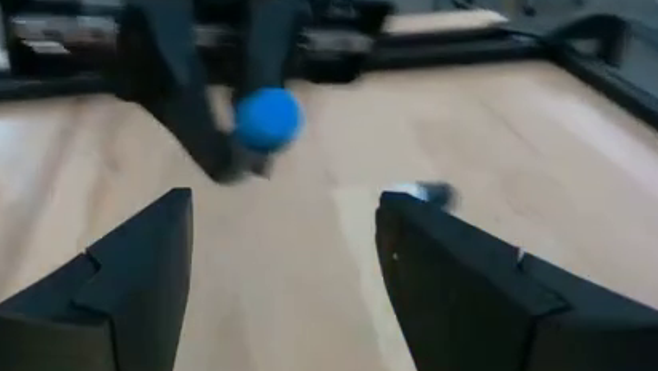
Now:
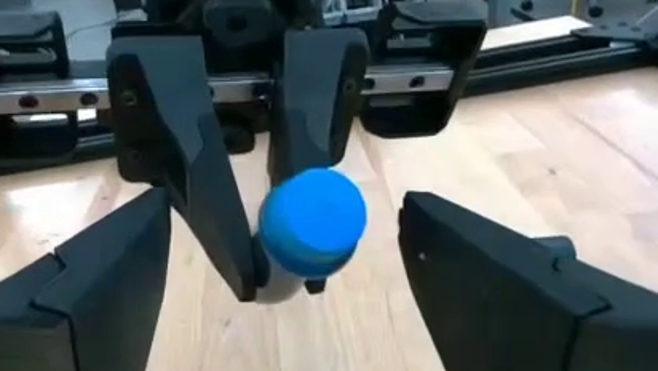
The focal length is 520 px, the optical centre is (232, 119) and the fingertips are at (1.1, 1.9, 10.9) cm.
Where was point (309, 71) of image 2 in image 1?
[267, 28]
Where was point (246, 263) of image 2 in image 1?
[217, 152]
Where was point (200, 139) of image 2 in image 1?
[187, 70]
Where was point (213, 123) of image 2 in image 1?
[196, 60]
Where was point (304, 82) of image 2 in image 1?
[263, 36]
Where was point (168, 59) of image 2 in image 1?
[167, 11]
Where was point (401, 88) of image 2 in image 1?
[332, 47]
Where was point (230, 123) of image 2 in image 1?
[207, 61]
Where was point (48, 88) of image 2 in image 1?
[63, 22]
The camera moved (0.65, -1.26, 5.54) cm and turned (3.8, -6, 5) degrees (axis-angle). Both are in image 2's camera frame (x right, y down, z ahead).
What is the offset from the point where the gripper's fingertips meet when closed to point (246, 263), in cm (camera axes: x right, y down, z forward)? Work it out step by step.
Match in image 1: (217, 152)
Lens distortion: small
With the camera's turn undone = (217, 152) rotated by (-3.8, 6, -5) degrees = (276, 186)
Shift in y = 186 − 263 = -77 px
Pixels from centre = 186 − 119 = 67 px
Depth = (focal length × move down − pixels from centre × move ahead) / shift = (520 × (-1.26) − 67 × 5.54) / (-77) = (-655.2 − 371.18) / (-77) = -1026.38 / (-77) = 13.3 cm
Right of the camera = (x − centre x) × depth / focal length = (246 − 232) × 13.3 / 520 = 0.4 cm
Down from the camera = (y − centre y) × depth / focal length = (263 − 119) × 13.3 / 520 = 3.7 cm
Offset = (right, down, depth) − fingertips = (0.4, 3.7, 13.3) − (1.1, 1.9, 10.9) = (-0.7, 1.8, 2.4) cm
Would the fingertips close on that exact spot? no
